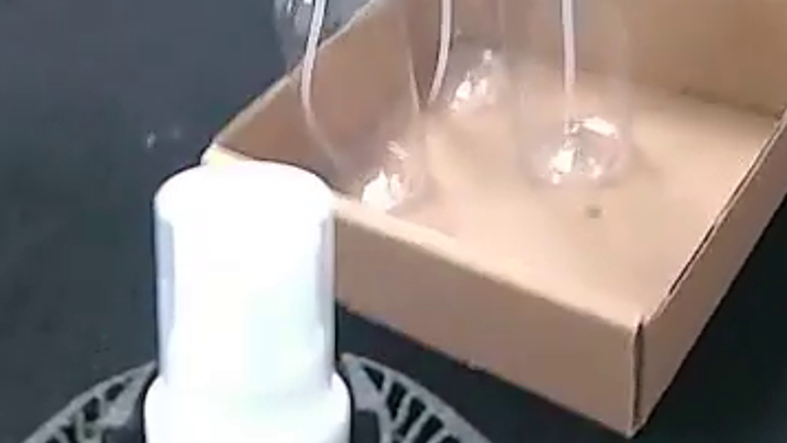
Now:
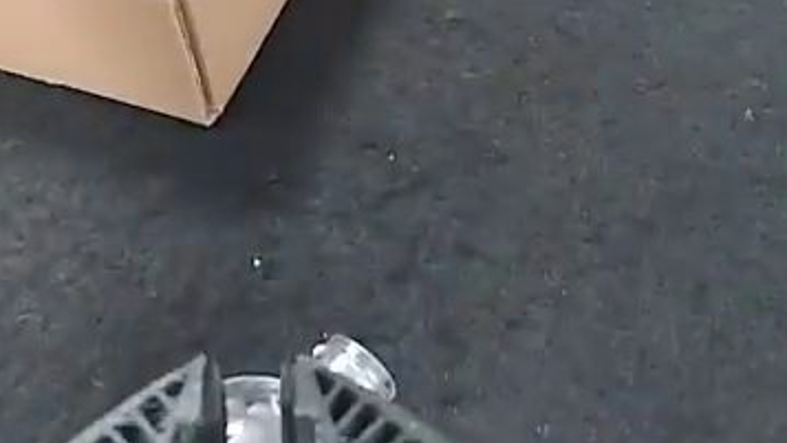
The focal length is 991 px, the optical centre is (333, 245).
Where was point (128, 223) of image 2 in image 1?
out of view
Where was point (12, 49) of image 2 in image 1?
[446, 333]
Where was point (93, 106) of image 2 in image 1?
[513, 396]
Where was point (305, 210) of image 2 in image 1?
out of view
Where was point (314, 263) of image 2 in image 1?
out of view
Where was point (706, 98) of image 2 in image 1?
out of view
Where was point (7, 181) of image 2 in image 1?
out of view
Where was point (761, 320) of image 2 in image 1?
out of view
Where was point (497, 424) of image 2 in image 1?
out of view
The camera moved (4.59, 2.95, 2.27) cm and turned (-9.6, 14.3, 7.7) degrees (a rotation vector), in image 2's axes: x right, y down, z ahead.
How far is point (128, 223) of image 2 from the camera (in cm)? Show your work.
Same point in image 1: out of view, so can't triangulate
Depth by eye ≈ 24.5 cm
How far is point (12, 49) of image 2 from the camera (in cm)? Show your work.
Same point in image 1: (446, 333)
Lens distortion: small
Without the rotation = (446, 333) rotated by (9.6, -14.3, -7.7) degrees = (197, 167)
Disparity in x = 197 - 12 = 185 px
Pixels from centre = 197 - 333 = -136 px
Depth = (focal length × move right - pixels from centre × move ahead) / disparity = (991 × 4.59 - (-136) × 2.27) / 185 = (4548.69 - (-308.72)) / 185 = 4857.41 / 185 = 26.3 cm
